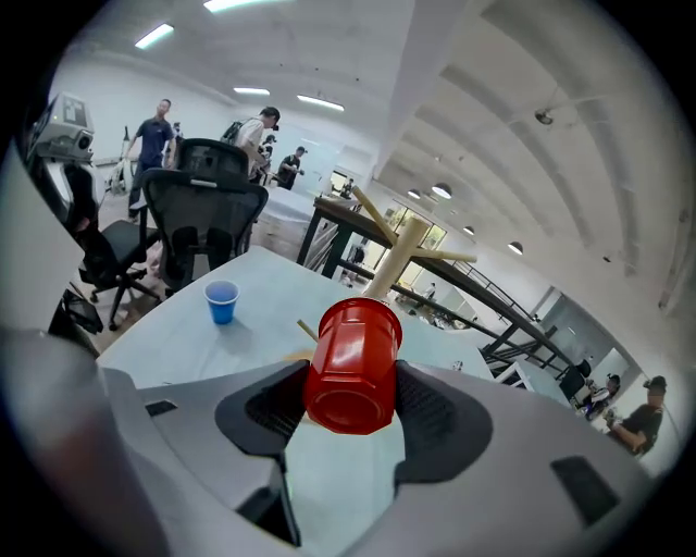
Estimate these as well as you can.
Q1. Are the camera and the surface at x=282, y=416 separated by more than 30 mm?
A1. yes

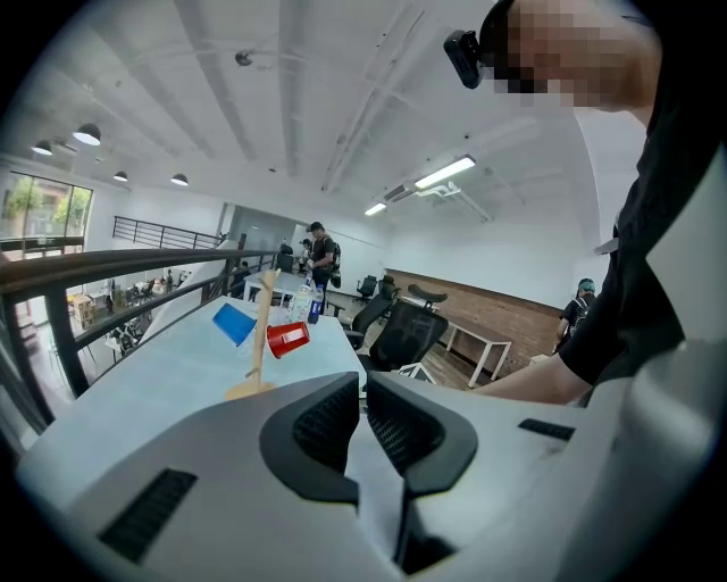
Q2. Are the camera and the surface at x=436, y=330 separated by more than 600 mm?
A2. yes

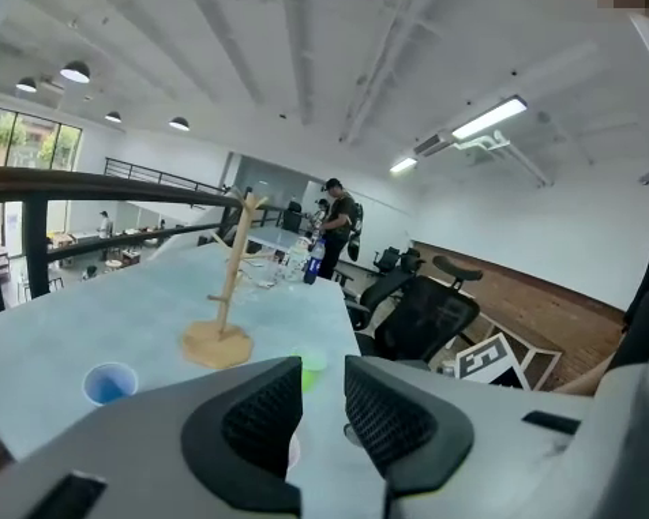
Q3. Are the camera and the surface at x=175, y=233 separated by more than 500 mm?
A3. yes

